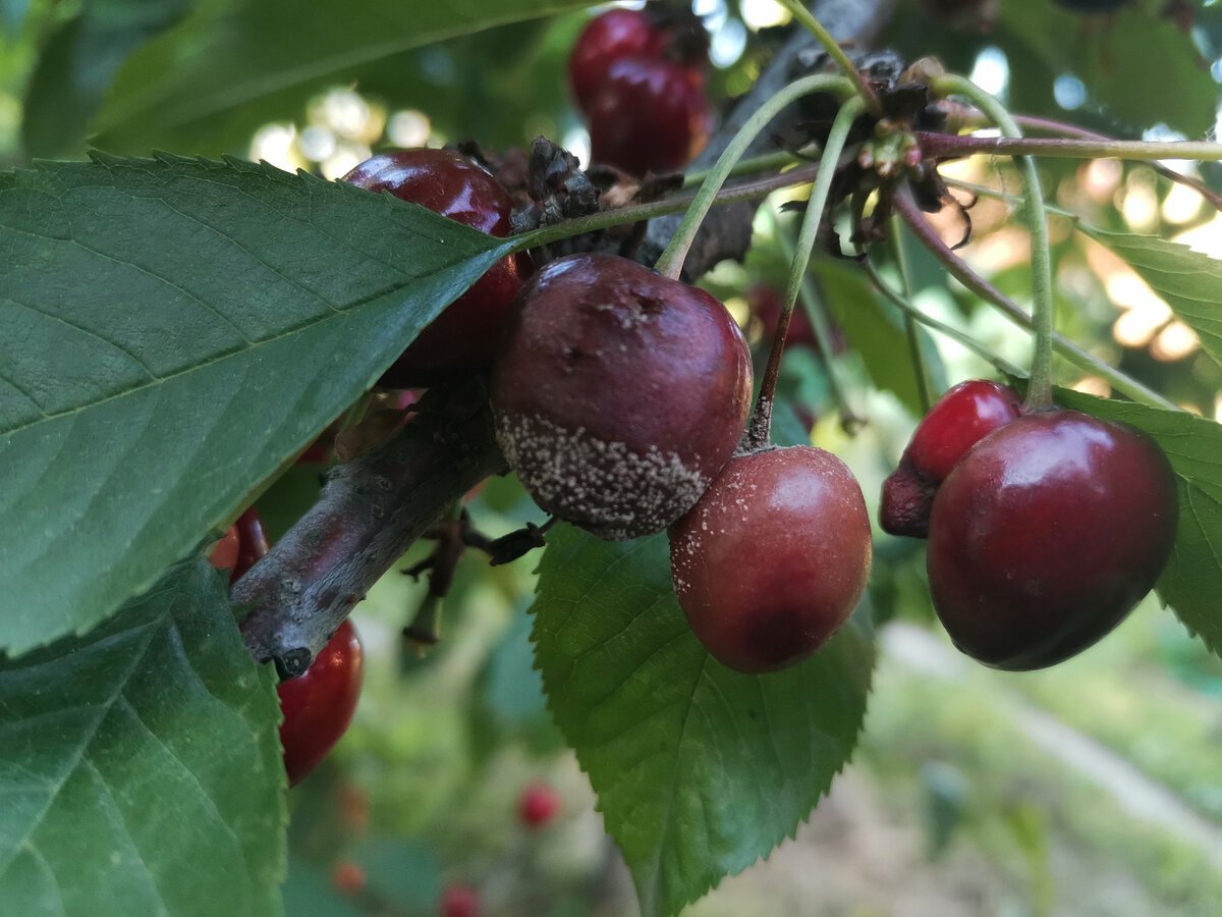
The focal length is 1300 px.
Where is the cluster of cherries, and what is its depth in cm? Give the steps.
Location: (643, 88)
Opposite edges: (634, 10), (653, 171)
Size in the image = √((653 - 634)² + (171 - 10)²) = 162 px
True size ≈ 2.5 cm
Depth = focal length × true size / size in the image = 1300 × 2.5 / 162 = 20.1 cm
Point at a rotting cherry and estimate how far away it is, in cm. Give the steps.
Location: (618, 393)
Opposite edges: (606, 255), (630, 536)
Size in the image = √((630 - 606)² + (536 - 255)²) = 282 px
True size ≈ 2.1 cm
Depth = focal length × true size / size in the image = 1300 × 2.1 / 282 = 9.7 cm
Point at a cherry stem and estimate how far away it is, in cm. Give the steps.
Location: (800, 264)
Opposite edges: (752, 445), (854, 96)
Size in the image = √((854 - 752)² + (445 - 96)²) = 364 px
True size ≈ 3.0 cm
Depth = focal length × true size / size in the image = 1300 × 3.0 / 364 = 10.7 cm
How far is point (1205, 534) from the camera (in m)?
0.11
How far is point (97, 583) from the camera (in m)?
0.09
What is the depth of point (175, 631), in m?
0.10
